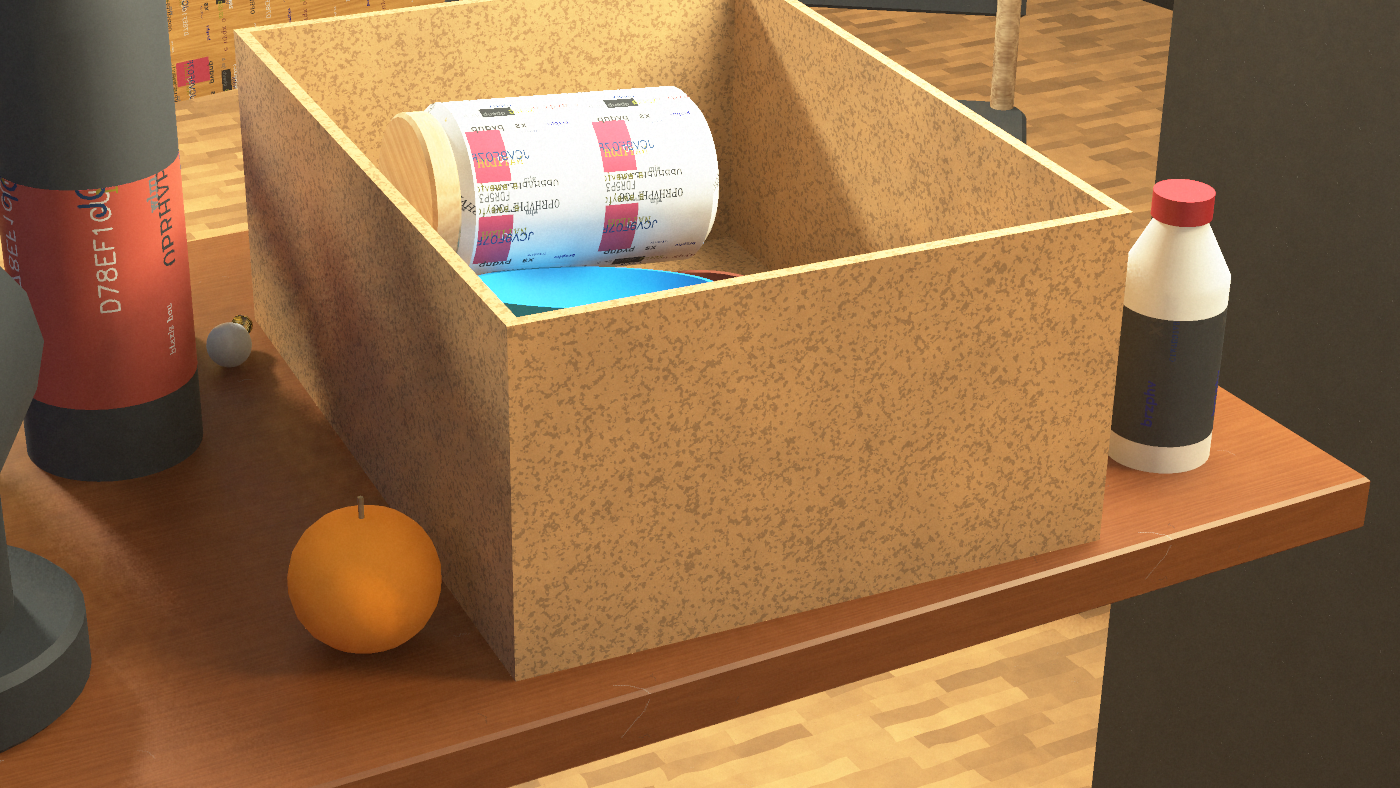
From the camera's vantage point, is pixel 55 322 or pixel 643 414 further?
pixel 55 322

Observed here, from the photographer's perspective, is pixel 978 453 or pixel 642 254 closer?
pixel 978 453

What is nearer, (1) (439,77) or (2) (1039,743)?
(1) (439,77)

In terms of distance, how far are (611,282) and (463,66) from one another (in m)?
0.212

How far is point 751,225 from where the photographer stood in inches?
57.87

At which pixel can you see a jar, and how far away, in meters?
(559,177), 1.205 meters

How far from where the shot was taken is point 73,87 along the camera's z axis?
1133 millimetres

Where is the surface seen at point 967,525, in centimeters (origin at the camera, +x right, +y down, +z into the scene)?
(12.4, 6.1, 114.9)

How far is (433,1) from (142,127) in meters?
3.390

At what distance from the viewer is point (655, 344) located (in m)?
1.031

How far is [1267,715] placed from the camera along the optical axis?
1891 mm

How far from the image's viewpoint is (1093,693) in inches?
105.06

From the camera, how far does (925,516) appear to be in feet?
3.724

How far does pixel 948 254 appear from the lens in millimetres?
1077

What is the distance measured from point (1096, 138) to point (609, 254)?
9.882ft

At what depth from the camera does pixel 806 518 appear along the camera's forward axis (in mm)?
1105

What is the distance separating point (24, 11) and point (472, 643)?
350mm

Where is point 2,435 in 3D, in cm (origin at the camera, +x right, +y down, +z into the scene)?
(-27.5, 1.6, 98.0)
